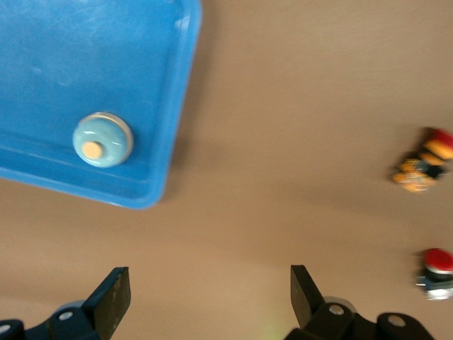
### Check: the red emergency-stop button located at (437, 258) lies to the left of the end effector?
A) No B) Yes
A) No

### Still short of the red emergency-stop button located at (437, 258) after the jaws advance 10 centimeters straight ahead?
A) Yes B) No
A) Yes

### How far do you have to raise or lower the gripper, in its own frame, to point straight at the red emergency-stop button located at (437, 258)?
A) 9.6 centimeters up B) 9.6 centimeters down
B) 9.6 centimeters down

